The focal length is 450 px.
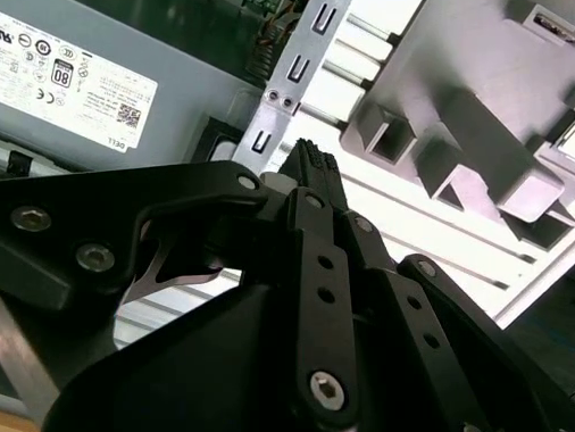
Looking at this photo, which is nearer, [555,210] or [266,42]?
[266,42]

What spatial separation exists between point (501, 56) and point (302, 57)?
0.23 metres

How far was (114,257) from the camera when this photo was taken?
7.6 centimetres

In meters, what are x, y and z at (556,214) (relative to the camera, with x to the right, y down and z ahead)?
(0.222, -0.002, 0.373)

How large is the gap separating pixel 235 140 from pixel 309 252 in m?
0.12

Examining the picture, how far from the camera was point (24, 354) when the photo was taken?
2.76 inches

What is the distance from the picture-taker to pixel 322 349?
2.82 inches

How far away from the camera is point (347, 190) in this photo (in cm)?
41.8

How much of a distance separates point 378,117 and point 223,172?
255 mm

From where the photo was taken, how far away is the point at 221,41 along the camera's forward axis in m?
0.23

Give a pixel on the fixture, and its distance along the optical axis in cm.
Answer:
(482, 31), 33.1 cm

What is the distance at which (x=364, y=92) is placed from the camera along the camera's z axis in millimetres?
365

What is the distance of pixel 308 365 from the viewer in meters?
0.07

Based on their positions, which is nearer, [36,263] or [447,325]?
[36,263]

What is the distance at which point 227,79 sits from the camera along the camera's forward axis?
0.664 feet

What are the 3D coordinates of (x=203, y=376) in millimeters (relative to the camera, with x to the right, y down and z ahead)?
(-12, 24, 66)

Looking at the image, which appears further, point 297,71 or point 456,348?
point 297,71

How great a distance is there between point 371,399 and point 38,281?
2.24 inches
